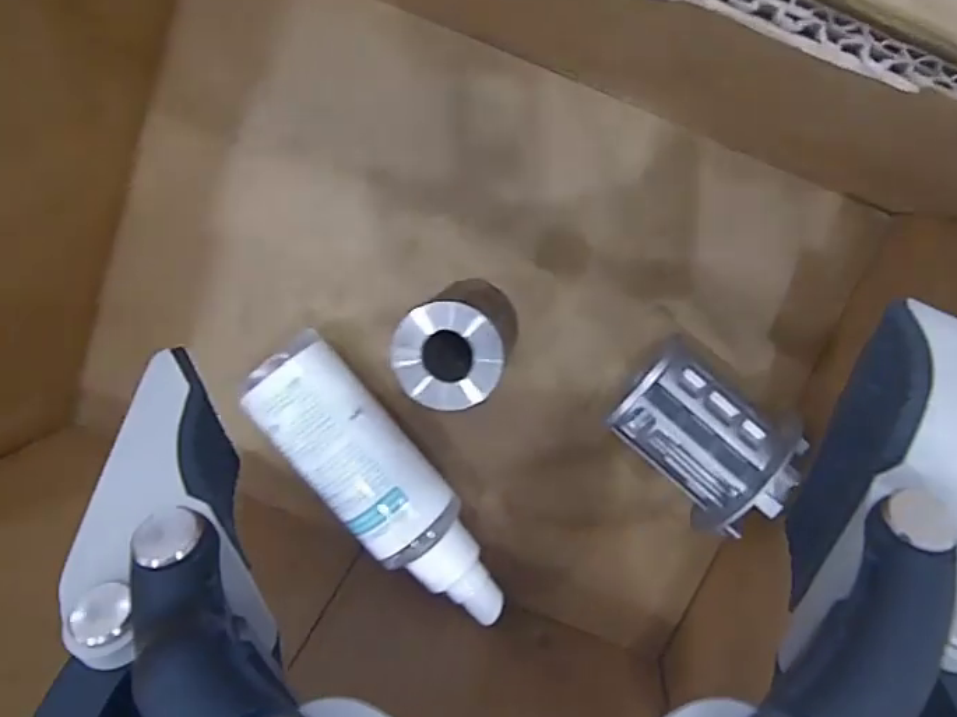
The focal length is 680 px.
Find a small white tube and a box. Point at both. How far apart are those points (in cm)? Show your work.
Small white tube: at (315, 411), depth ~ 25.5 cm
Box: at (66, 129), depth ~ 23.6 cm
Difference in the image plane ~ 13.1 cm
Depth difference = 25.5 - 23.6 = 1.9 cm
Straight-line distance = sqrt(difference in the image plane**2 + depth difference**2) = sqrt(13.1**2 + 1.9**2) = 13.2 cm
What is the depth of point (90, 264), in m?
0.277
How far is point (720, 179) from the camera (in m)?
0.267
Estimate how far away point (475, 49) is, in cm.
26.3
